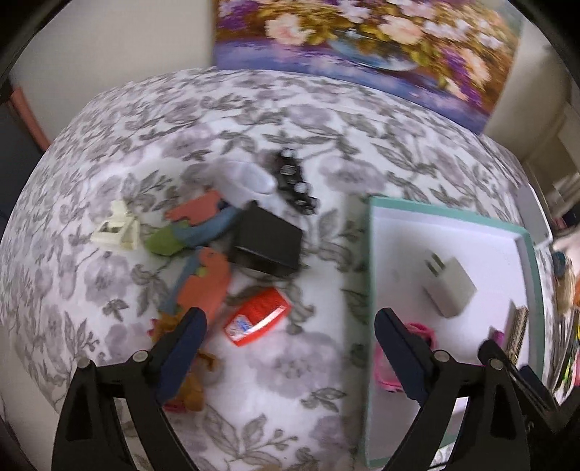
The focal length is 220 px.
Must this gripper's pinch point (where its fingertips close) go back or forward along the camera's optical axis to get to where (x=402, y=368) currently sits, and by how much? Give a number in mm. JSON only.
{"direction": "back", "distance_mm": 53}

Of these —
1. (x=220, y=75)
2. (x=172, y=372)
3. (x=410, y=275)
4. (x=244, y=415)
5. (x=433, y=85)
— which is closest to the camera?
(x=172, y=372)

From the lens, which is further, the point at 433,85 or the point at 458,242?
the point at 433,85

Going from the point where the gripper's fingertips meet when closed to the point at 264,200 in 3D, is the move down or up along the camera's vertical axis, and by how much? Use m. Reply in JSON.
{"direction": "up", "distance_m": 0.074}

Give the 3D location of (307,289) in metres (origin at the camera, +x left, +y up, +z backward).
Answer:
(-0.016, -0.034, -0.183)

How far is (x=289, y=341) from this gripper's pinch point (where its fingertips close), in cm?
5.3

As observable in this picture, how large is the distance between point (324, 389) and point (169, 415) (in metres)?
0.138

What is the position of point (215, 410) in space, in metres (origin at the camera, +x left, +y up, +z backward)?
(0.061, -0.132, -0.140)

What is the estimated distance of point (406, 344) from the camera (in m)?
0.079

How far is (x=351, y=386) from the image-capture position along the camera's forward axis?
152 mm

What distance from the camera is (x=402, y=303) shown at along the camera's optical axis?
0.579 ft

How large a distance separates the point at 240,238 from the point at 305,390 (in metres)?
0.127

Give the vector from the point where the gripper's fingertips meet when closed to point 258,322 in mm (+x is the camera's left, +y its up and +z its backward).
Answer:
(22, -18, -23)

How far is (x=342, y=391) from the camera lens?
0.494 ft

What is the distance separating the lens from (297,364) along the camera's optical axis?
6.28 inches

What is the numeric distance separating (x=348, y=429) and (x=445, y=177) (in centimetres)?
32.0

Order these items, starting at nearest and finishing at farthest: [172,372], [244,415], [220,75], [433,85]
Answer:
[172,372], [244,415], [433,85], [220,75]

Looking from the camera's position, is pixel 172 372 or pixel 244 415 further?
pixel 244 415

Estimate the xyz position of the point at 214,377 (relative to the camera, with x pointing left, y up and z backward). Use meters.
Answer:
(0.060, -0.104, -0.152)

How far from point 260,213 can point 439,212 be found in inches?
7.08

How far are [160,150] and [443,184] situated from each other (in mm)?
378

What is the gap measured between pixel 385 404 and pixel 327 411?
0.169ft

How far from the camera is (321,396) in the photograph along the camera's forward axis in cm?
14.9

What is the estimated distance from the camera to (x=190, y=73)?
0.347m

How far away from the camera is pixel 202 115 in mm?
273

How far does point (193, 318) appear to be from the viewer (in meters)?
0.097

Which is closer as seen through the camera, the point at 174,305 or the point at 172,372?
the point at 172,372
